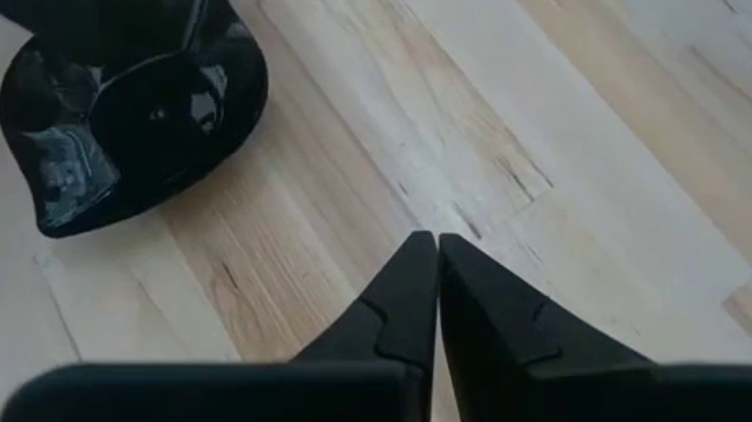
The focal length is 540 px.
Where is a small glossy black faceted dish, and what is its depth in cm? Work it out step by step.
Location: (129, 112)
Edge pixels: (18, 162), (251, 36)
Size in the image = sqrt((251 - 18)^2 + (162 - 36)^2) = 265 px
True size: about 8.5 cm
Distance = focal length * true size / size in the image = 540 * 8.5 / 265 = 17.3 cm
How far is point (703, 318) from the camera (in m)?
0.195
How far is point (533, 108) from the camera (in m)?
0.215
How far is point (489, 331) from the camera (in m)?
0.071
